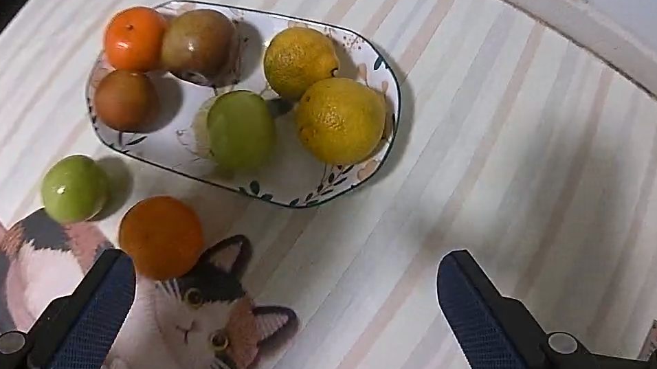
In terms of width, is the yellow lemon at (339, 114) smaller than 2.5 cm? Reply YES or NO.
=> NO
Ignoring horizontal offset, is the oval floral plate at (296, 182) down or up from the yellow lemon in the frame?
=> down
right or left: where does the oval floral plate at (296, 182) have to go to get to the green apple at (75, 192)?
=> left
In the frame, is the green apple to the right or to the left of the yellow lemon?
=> left
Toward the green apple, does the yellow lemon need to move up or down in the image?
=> down
